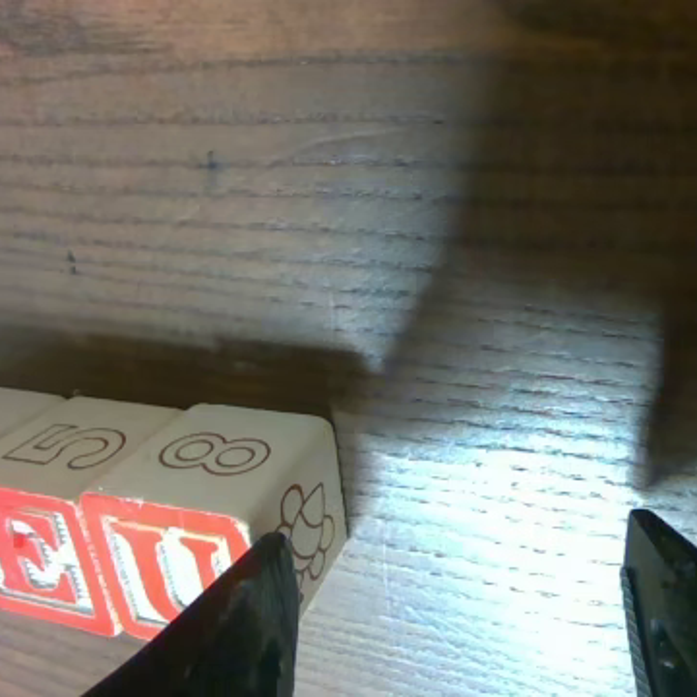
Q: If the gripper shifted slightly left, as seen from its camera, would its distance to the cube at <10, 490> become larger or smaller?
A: smaller
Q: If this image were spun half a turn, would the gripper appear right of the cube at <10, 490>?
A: no
